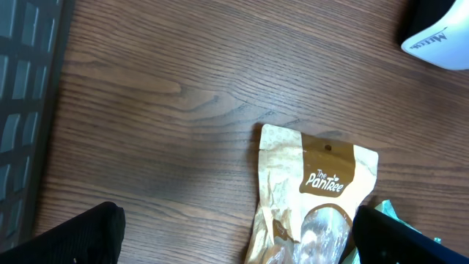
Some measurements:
Operator: does the tan Pantree pouch fall within 0.08m of gripper tips
Robot: No.
Operator: Which way is the white scanner from the hand, and how far along each of the hand's axes? Roughly is fine.
Robot: Right by 0.20m; up by 0.05m; forward by 0.19m.
